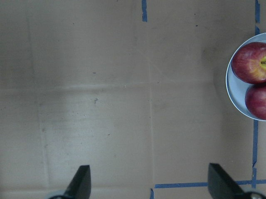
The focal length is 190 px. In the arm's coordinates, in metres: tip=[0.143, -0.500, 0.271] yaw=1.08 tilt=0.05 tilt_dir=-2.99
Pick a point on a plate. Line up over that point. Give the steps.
Plate: pixel (232, 87)
Spot straight below the gripper: (143, 119)
Gap right in the picture ≈ 0.188 m
Gap up in the picture ≈ 0.068 m
Picture right, in the arm's axes = (cos(yaw), sin(yaw)) = (cos(1.08), sin(1.08)) = (0.471, 0.882)
Picture up, in the arm's axes = (-sin(yaw), cos(yaw)) = (-0.882, 0.471)
Move = gap right * picture right + gap up * picture up = 0.188 * (0.471, 0.882) + 0.068 * (-0.882, 0.471) = (0.029, 0.198) m
Goal = tip + move = (0.143, -0.500) + (0.029, 0.198) = (0.172, -0.302) m
Length of the move = sqrt(0.029^2 + 0.198^2) = 0.200 m
Lined up before moving (within 0.02 m)? 0.200 >= 0.02, so no
